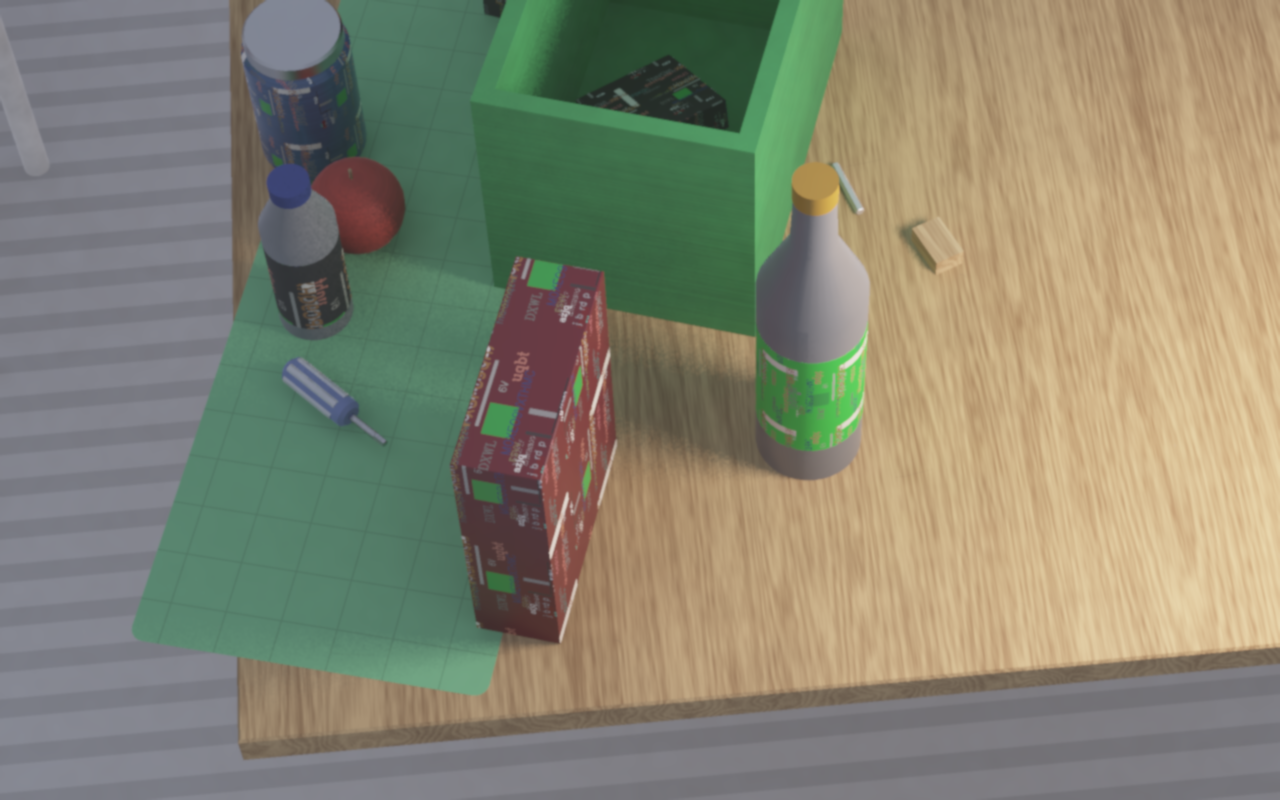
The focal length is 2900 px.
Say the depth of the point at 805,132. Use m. 2.19 m
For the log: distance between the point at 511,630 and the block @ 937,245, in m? 0.44 m
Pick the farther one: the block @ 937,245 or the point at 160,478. The point at 160,478
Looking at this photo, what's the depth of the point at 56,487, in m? 3.01 m
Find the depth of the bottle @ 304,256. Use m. 2.06 m
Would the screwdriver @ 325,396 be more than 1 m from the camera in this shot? Yes
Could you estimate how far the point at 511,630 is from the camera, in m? 2.00 m
